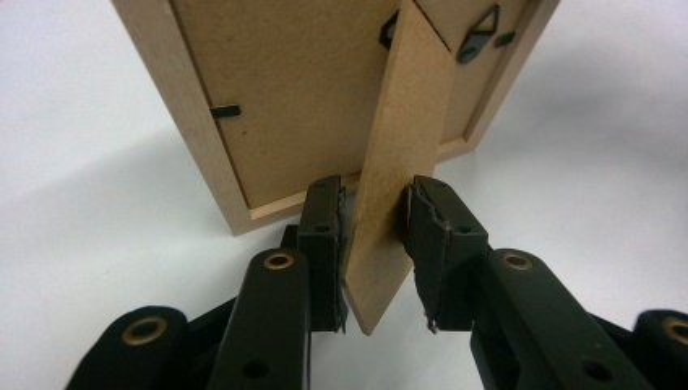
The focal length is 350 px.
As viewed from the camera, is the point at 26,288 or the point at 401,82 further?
the point at 26,288

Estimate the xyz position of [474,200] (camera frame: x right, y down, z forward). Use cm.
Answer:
(5.9, 0.2, 15.9)

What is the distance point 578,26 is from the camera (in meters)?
0.23

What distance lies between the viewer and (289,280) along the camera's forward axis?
0.06 metres

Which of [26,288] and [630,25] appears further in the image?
[630,25]

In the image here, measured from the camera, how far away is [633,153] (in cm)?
17.7

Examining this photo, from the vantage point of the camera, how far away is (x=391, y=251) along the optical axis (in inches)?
3.87

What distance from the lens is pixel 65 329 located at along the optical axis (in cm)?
12.5

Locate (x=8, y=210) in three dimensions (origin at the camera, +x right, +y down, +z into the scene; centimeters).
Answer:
(-14.2, 0.6, 14.8)

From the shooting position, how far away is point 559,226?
0.15 m

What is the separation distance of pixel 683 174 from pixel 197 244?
230 millimetres

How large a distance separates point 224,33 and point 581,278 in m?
0.15

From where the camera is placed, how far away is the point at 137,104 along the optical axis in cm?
18.2

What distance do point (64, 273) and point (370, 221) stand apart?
12.8 cm

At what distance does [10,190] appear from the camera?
153 mm

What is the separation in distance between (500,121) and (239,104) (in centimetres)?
14.3

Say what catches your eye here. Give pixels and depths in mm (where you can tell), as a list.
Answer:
- fold-out stand (393, 171): 90 mm
- metal hanger (479, 33)

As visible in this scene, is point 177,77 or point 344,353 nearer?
point 177,77
